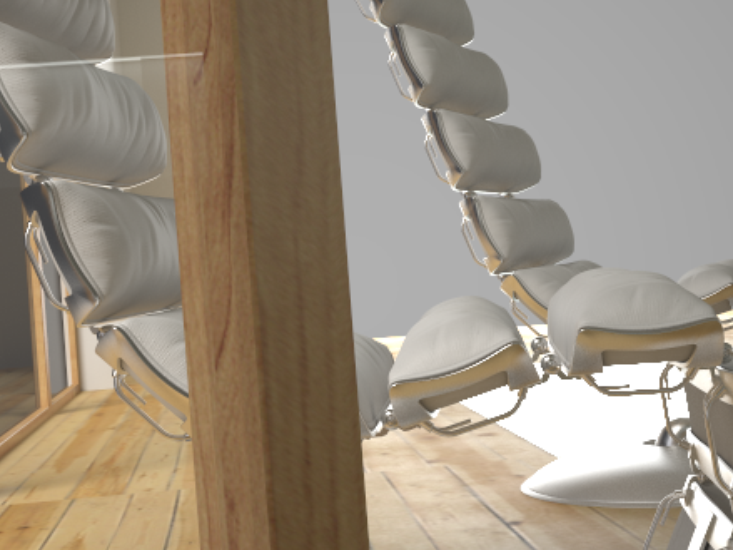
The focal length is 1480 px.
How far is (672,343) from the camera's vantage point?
1.26 meters

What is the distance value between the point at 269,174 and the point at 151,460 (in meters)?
0.17

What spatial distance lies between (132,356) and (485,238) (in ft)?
5.66

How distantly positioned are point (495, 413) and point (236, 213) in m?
3.14

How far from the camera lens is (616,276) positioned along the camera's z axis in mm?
1378

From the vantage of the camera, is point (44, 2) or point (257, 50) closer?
point (44, 2)

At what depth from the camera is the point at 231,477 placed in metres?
0.80

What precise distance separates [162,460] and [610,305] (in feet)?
2.01

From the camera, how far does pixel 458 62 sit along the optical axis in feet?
8.47

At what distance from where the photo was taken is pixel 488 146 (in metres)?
2.53

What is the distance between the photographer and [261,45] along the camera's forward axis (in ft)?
2.66

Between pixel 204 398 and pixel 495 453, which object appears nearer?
pixel 204 398

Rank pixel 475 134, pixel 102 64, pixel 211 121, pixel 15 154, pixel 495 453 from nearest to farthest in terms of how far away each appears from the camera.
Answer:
pixel 15 154 → pixel 102 64 → pixel 211 121 → pixel 475 134 → pixel 495 453

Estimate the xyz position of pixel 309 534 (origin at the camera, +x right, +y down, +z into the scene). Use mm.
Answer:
(-31, 142, 820)

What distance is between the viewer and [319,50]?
848 mm

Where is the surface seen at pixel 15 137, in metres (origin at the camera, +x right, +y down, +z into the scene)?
(-0.17, -0.06, 0.70)

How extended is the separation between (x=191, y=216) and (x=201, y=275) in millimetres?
32

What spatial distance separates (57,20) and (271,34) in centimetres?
14

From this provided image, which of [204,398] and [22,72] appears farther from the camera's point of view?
[204,398]

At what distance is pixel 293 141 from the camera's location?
2.71ft

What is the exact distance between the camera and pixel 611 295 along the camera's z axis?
1294 mm

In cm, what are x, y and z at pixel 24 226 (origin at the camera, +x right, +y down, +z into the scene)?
(-16, -2, 70)

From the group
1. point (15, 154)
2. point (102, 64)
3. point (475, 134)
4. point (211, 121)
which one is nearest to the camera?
point (15, 154)
